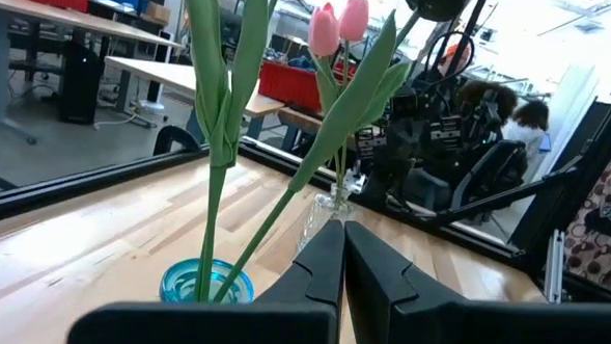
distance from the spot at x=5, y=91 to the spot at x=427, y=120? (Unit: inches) ~122.8 in.
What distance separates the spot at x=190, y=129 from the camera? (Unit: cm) ~183.8 cm.
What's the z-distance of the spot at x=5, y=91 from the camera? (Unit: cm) ~251.1 cm.
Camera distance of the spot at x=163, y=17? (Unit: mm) ~4861 mm.
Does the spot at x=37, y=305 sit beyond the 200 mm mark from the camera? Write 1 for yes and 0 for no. 1
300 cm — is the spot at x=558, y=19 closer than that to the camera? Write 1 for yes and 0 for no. 0
